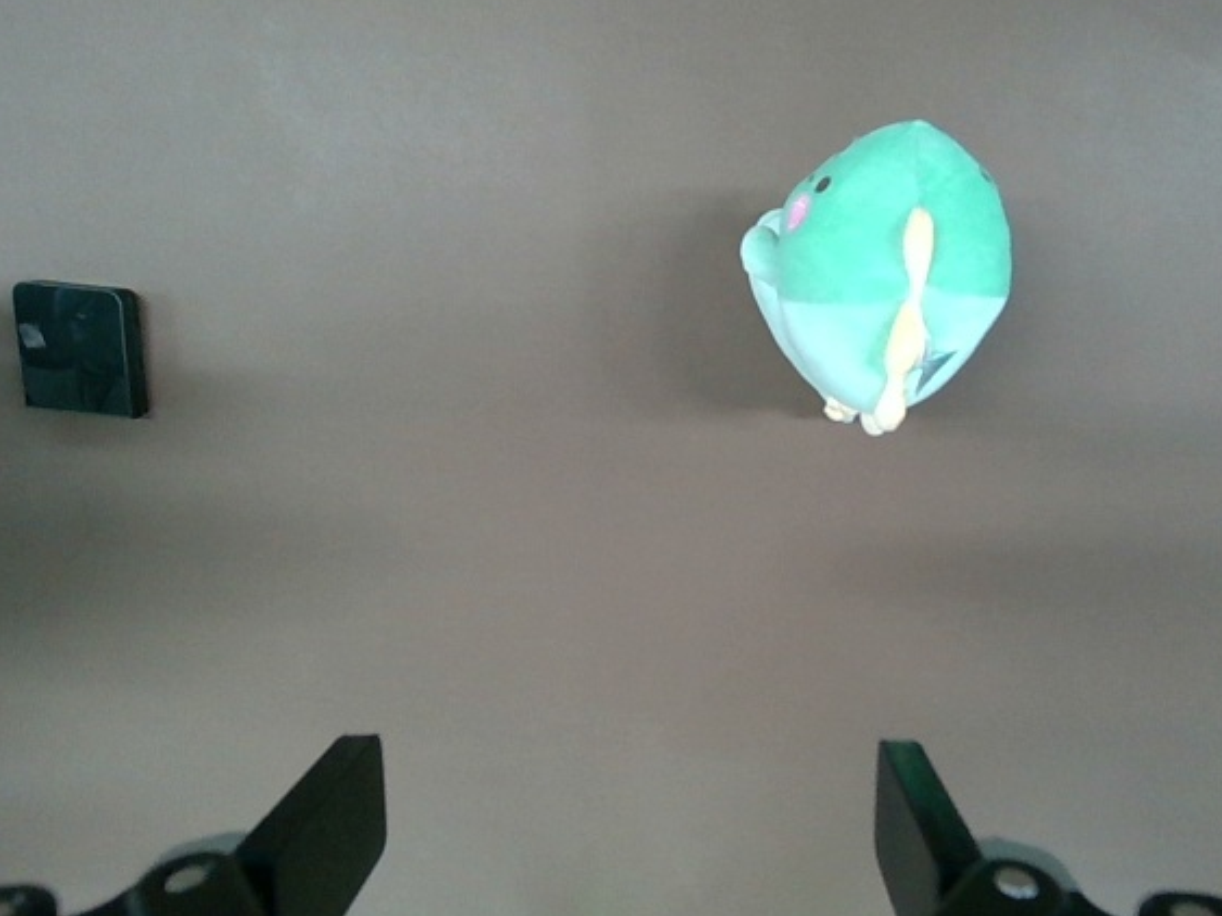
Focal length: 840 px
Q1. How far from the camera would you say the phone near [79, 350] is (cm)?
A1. Close to 54.1 centimetres.

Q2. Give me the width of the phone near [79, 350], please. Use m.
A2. My estimate is 0.080 metres.

